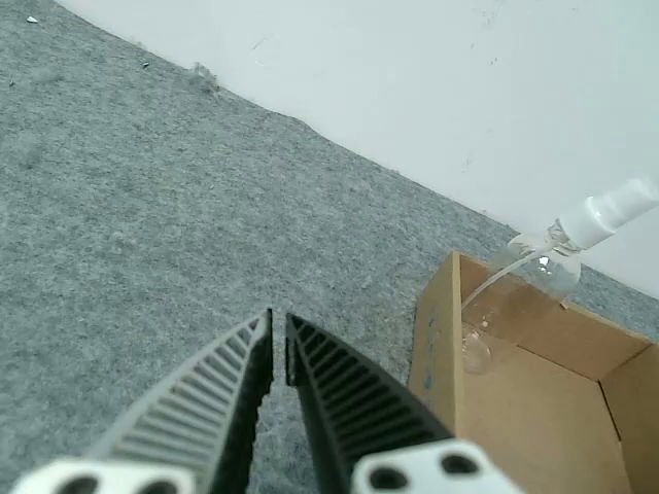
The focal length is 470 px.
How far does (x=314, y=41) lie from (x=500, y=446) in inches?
15.59

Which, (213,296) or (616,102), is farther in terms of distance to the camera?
(616,102)

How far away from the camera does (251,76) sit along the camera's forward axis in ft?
1.666

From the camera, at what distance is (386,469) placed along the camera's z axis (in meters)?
0.078

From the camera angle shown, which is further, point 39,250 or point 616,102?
point 616,102

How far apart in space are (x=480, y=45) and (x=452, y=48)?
2.5 centimetres

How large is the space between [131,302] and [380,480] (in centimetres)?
25.1

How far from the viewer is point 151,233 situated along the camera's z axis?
0.334 m

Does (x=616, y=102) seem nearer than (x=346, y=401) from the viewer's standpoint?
No

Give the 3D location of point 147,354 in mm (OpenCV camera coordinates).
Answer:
(-102, 64, 277)

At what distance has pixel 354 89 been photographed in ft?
1.628

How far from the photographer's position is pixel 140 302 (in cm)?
29.5

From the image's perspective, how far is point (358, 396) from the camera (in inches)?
3.97

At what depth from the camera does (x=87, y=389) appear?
254mm

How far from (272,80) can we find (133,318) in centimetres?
32.0

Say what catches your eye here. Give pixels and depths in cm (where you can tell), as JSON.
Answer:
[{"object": "box", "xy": [515, 413]}, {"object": "white wall", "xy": [463, 83], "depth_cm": 47.0}]

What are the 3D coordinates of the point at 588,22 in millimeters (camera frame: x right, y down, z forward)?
(235, -196, 408)

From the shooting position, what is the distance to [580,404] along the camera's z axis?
377 millimetres
